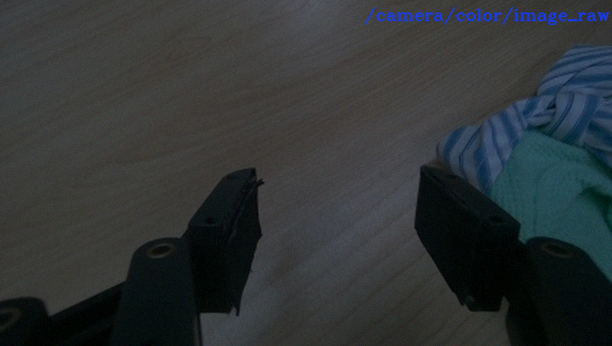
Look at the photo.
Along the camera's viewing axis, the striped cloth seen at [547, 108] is 15 cm out.
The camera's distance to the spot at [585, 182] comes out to 13 cm.
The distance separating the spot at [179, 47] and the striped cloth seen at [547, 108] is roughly 21 cm.
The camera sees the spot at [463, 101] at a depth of 17 cm.
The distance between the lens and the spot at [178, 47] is 20 cm.
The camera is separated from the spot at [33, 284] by 14 cm.
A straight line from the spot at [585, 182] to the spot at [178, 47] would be 23 cm long.
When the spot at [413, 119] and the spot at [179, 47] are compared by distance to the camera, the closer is the spot at [413, 119].
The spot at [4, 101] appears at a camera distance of 19 cm.
